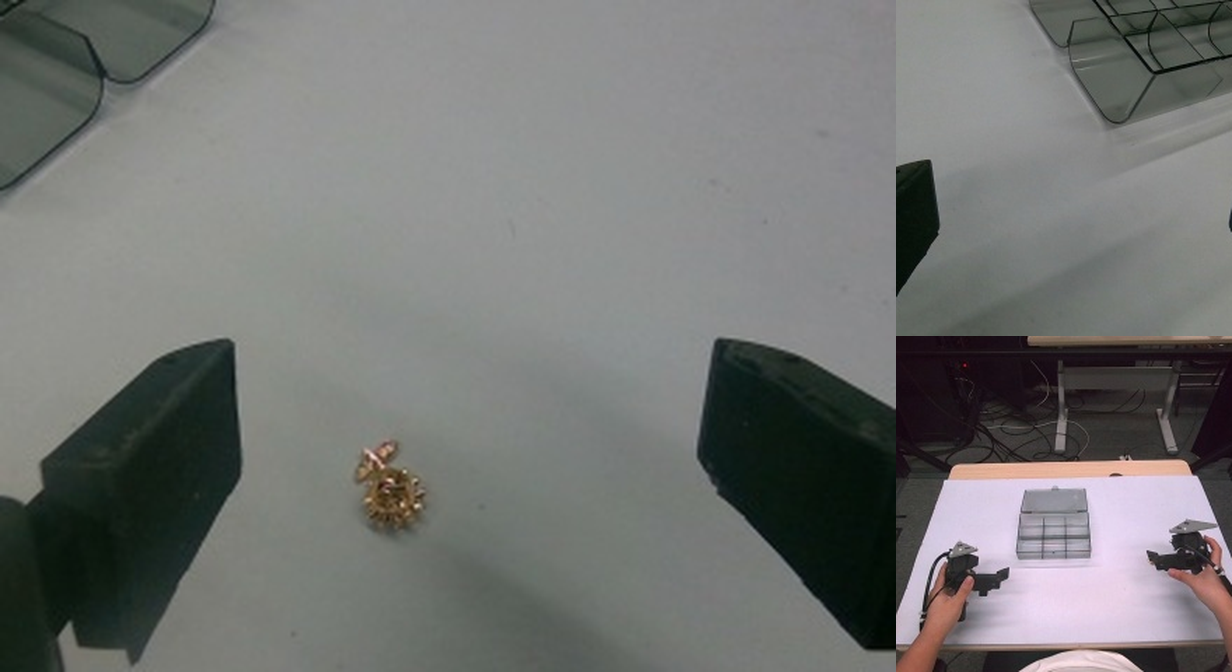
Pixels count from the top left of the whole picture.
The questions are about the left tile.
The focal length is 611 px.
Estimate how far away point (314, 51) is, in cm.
23.1
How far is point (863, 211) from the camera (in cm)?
19.9
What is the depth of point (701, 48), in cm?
23.7
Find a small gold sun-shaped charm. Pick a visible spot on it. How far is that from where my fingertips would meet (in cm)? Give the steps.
Where the fingertips would meet: pixel (461, 371), depth ≈ 11.2 cm
Small gold sun-shaped charm: pixel (387, 493), depth ≈ 14.8 cm
Forward = object depth - fingertip depth = 14.8 - 11.2 = 3.6 cm
Right of the fingertips ≈ -1.5 cm
Down from the fingertips ≈ 3.2 cm
Straight-line distance = √(forward² + right² + down²) = √(3.6² + (-1.5)² + 3.2²) = 5.0 cm
